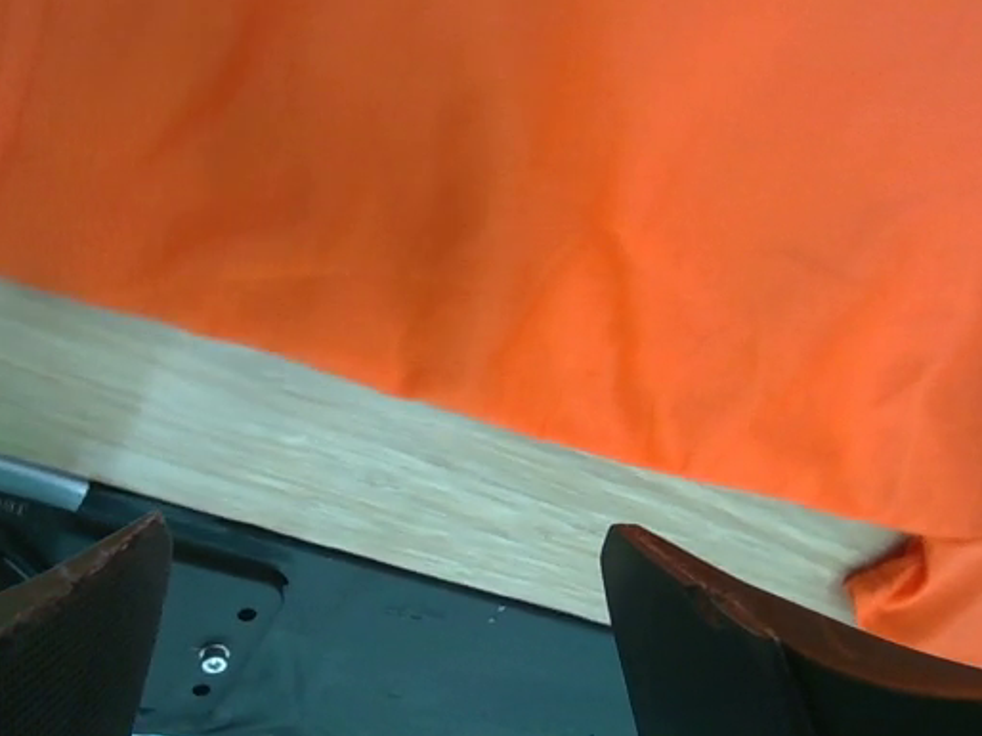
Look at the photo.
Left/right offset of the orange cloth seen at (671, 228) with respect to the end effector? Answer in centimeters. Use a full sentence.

For the fingers to line up with the orange cloth seen at (671, 228), the hand should shift 7.8 cm to the right.

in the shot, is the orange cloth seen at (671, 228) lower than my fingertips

No.

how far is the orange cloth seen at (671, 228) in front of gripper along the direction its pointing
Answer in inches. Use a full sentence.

Only counting the approach direction, the orange cloth seen at (671, 228) is forward of the fingertip plane by 3.9 in.

